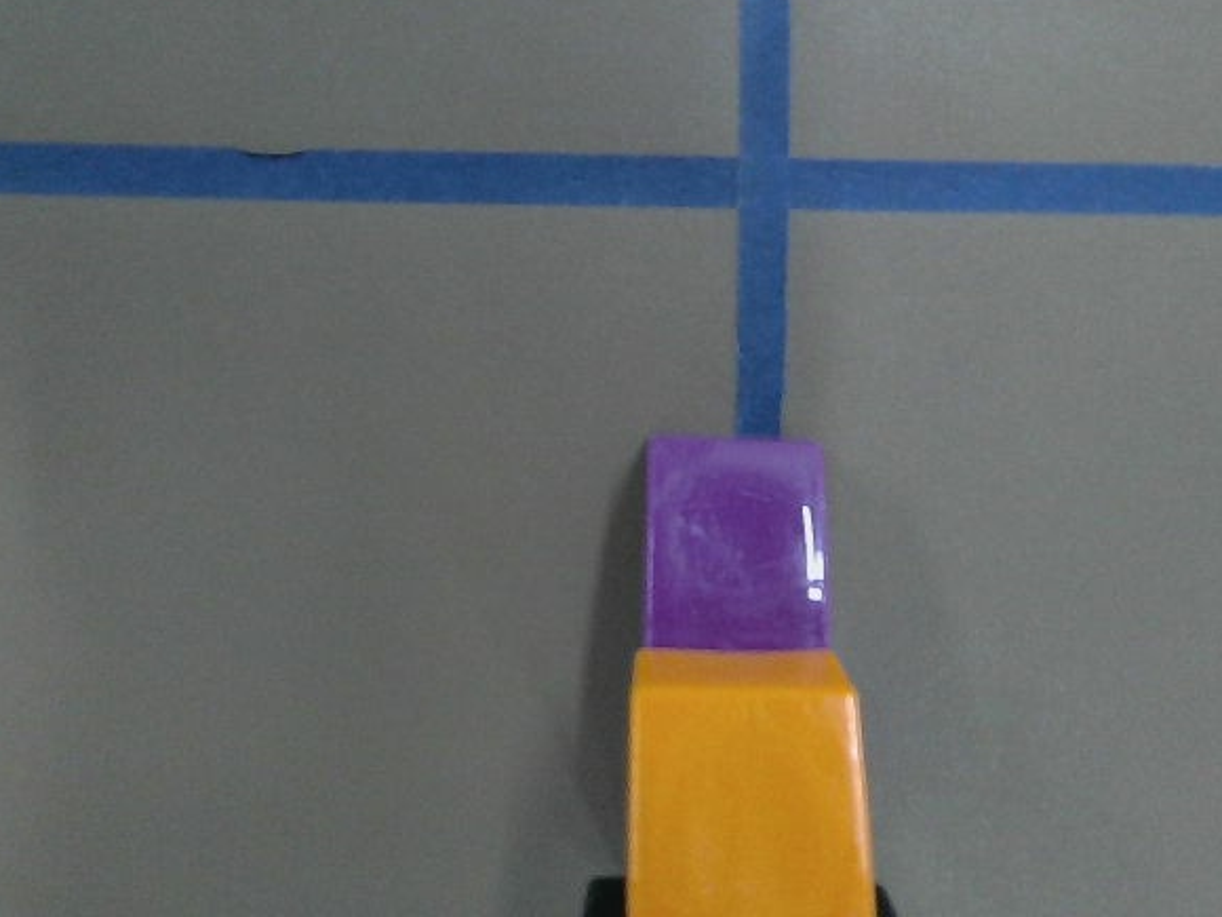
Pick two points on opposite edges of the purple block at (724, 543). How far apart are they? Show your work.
Physical size ≈ 3.1 cm
Edge pixels: (647, 543), (826, 543)
Size in the image = 826 − 647 = 179 px
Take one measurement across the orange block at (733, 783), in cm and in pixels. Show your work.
Physical size ≈ 3.2 cm
Edge pixels: (631, 783), (864, 783)
Size in the image = 864 − 631 = 233 px
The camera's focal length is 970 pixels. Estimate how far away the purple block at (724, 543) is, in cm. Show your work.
Depth = focal length × physical size ÷ size in the image = 970 × 3.1 ÷ 179 = 16.8 cm
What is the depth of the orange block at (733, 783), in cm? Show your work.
Depth = focal length × physical size ÷ size in the image = 970 × 3.2 ÷ 233 = 13.3 cm
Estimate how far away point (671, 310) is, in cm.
19.3
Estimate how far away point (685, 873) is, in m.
0.130
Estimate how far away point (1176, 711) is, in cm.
19.7
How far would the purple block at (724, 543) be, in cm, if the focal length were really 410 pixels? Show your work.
Depth = focal length × physical size ÷ size in the image = 410 × 3.1 ÷ 179 = 7.1 cm
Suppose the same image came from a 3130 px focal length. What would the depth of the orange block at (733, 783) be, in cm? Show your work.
Depth = focal length × physical size ÷ size in the image = 3130 × 3.2 ÷ 233 = 43.0 cm
